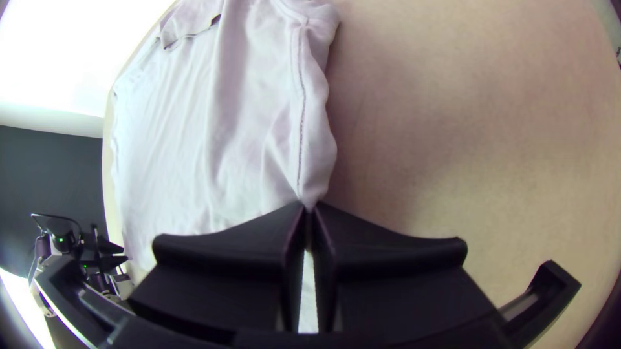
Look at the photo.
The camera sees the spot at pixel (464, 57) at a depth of 0.107m.
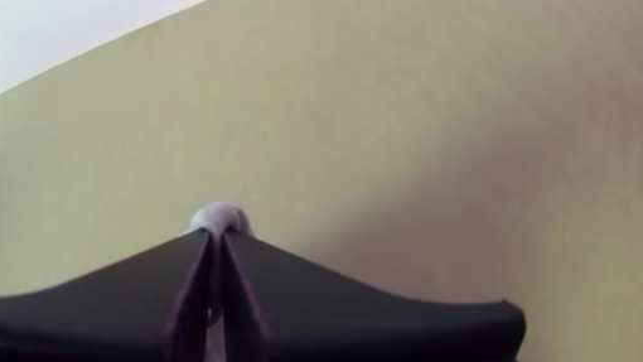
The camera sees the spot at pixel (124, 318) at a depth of 0.046m.
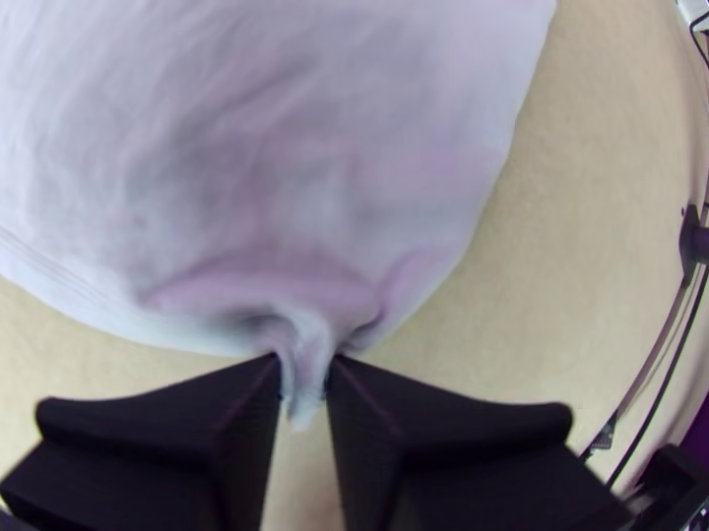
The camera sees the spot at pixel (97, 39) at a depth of 0.074m.
